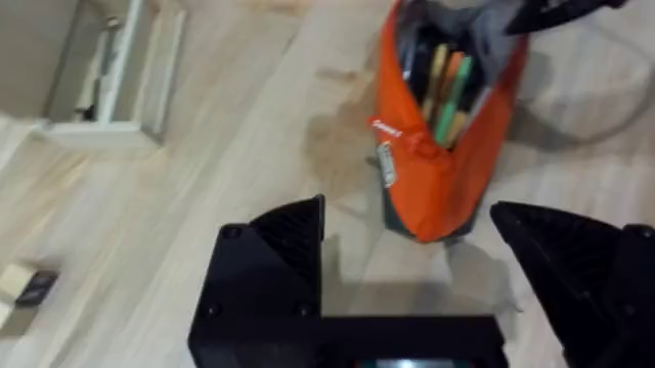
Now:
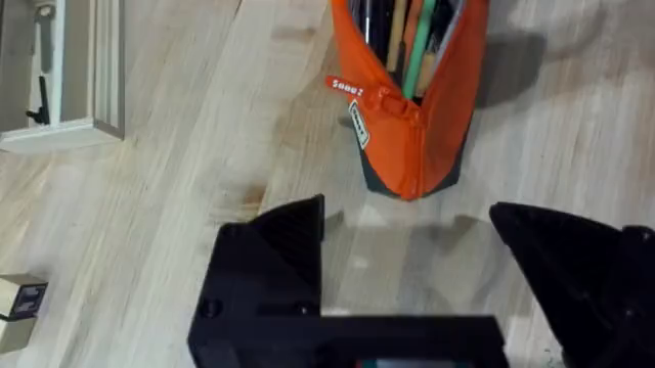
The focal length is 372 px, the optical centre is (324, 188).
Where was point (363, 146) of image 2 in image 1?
[389, 185]
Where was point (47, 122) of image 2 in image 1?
[96, 120]
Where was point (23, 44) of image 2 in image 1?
[86, 49]
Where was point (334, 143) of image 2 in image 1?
[359, 179]
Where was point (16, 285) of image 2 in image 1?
[30, 271]
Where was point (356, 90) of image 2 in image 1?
[395, 132]
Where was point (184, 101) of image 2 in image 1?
[224, 121]
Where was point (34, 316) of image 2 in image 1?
[38, 305]
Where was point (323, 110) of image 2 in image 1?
[353, 148]
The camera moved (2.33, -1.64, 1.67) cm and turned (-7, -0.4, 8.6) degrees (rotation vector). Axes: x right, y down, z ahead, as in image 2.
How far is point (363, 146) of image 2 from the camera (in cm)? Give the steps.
Match in image 1: (389, 185)
Lens distortion: small
With the camera's turn undone = (389, 185) rotated by (7, 0.4, -8.6) degrees = (388, 129)
Parallax in x = 388 - 363 = 25 px
Pixels from centre = 388 - 324 = 64 px
Depth = (focal length × move right - pixels from centre × move ahead) / parallax = (372 × 2.33 - 64 × 1.67) / 25 = (866.76 - 106.88) / 25 = 759.88 / 25 = 30.4 cm
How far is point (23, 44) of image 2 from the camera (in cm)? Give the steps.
Match in image 1: (86, 49)
Lens distortion: small
With the camera's turn undone = (86, 49) rotated by (7, 0.4, -8.6) degrees = (56, 35)
Parallax in x = 56 - 23 = 33 px
Pixels from centre = 56 - 324 = -268 px
Depth = (focal length × move right - pixels from centre × move ahead) / parallax = (372 × 2.33 - (-268) × 1.67) / 33 = (866.76 - (-447.56)) / 33 = 1314.32 / 33 = 39.8 cm
